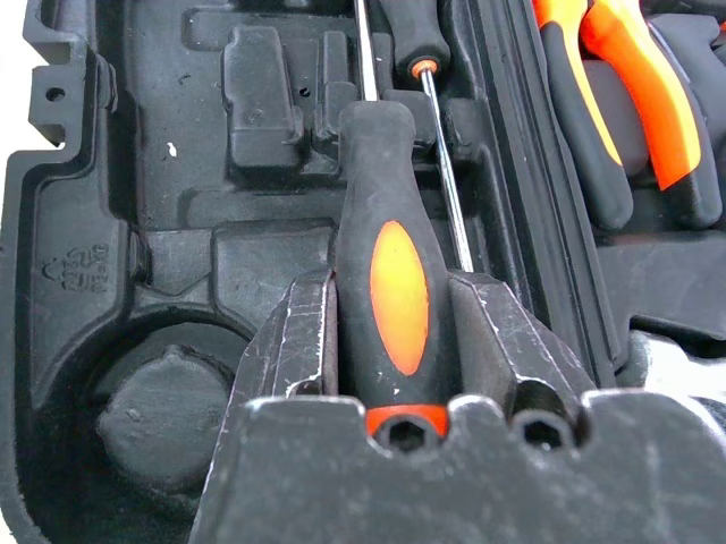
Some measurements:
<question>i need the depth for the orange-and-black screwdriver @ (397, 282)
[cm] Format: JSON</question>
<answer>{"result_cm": 8.4}</answer>
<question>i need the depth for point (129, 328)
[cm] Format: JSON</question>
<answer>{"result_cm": 11.7}</answer>
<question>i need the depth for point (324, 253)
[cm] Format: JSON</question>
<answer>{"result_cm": 12.7}</answer>
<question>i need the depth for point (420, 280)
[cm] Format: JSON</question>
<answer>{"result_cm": 8.5}</answer>
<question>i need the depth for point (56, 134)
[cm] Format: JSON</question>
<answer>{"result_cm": 12.4}</answer>
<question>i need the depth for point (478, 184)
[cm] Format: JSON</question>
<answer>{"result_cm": 14.3}</answer>
